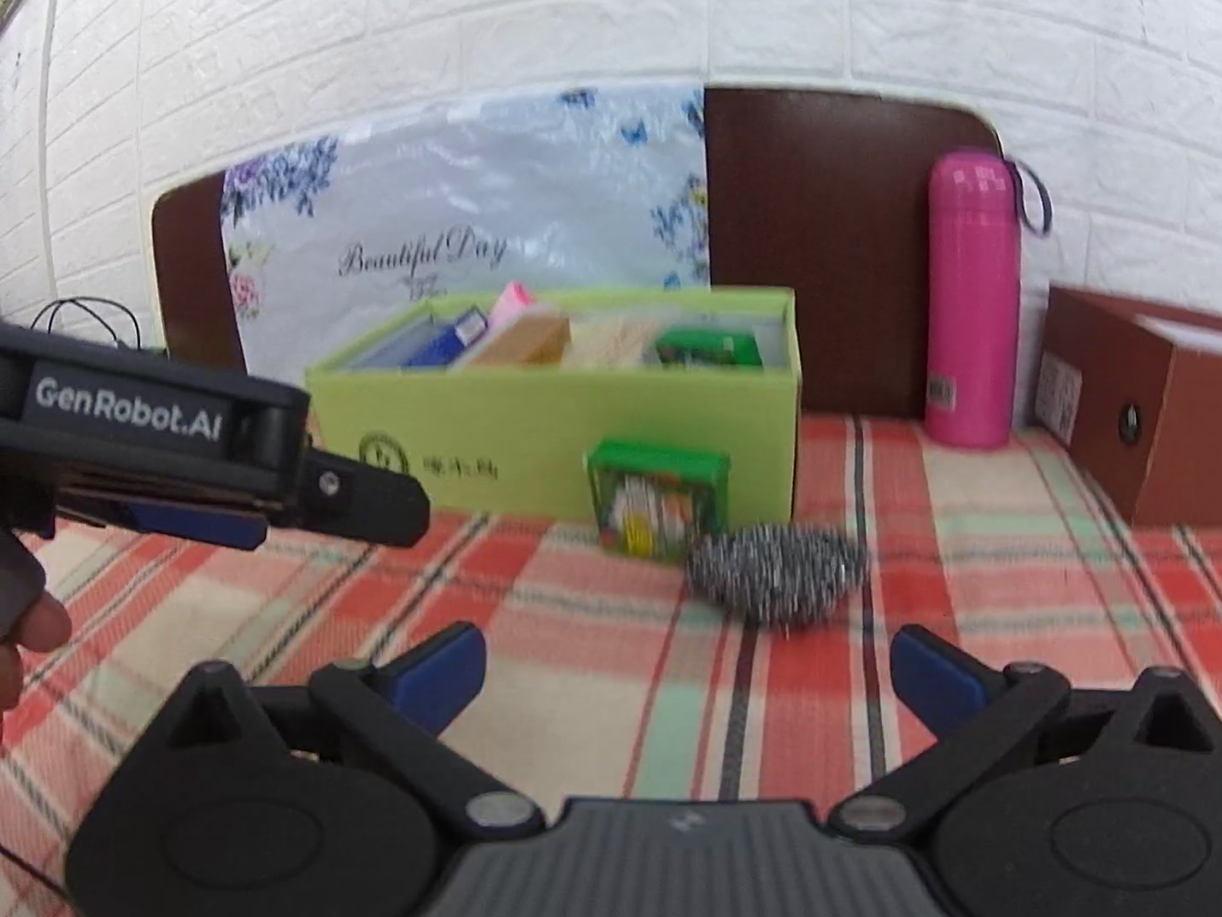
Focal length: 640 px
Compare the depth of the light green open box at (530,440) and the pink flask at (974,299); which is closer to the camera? The light green open box.
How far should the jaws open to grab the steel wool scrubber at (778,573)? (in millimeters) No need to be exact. About 43mm.
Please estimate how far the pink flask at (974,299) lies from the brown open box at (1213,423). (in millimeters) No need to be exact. About 170mm.
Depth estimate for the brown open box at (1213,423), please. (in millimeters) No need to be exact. About 259mm.
